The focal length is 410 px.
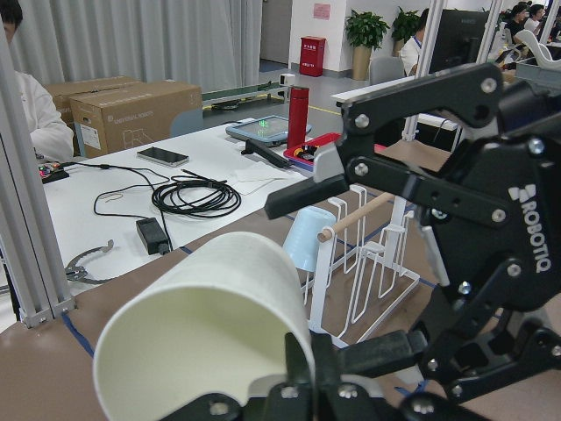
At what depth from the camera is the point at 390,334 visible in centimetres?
19.6

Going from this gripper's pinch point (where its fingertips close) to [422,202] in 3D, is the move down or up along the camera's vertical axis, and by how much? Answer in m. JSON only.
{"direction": "up", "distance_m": 0.062}

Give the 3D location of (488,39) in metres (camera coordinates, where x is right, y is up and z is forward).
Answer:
(0.816, 0.686, 1.606)

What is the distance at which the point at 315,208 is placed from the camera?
60.7cm

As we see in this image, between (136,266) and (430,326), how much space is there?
0.75 m

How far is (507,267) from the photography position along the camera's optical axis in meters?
0.16

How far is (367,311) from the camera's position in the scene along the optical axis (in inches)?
25.50

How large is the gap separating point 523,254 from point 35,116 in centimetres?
159.7

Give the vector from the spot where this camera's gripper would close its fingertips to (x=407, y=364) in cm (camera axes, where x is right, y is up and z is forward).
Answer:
(4.5, -1.3, 2.9)

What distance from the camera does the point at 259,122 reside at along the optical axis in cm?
161.6

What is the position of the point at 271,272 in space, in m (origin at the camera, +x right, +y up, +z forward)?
(-0.005, -0.025, 0.172)

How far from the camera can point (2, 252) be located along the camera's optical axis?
0.51 metres

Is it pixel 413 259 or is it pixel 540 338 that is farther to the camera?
pixel 413 259

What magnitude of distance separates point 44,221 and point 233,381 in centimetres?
45.4

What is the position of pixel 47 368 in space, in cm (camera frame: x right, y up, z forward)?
(-30.2, -20.1, 52.0)

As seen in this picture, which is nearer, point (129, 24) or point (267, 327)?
point (267, 327)

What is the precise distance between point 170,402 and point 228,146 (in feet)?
4.35

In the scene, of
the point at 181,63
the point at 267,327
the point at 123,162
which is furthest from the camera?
the point at 181,63

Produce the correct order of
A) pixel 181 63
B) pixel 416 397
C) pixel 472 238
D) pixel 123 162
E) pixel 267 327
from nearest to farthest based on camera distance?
pixel 416 397 < pixel 472 238 < pixel 267 327 < pixel 123 162 < pixel 181 63

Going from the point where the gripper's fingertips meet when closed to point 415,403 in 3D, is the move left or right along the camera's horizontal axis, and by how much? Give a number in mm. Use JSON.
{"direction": "right", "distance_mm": 22}

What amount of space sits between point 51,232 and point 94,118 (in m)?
2.49

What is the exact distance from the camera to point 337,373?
5.01 inches

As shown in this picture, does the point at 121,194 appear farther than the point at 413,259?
Yes

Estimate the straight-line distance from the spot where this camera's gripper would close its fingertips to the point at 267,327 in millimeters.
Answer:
46

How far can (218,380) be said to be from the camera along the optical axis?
18.4cm

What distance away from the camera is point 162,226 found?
3.180ft

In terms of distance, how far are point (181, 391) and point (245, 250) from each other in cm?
6.7
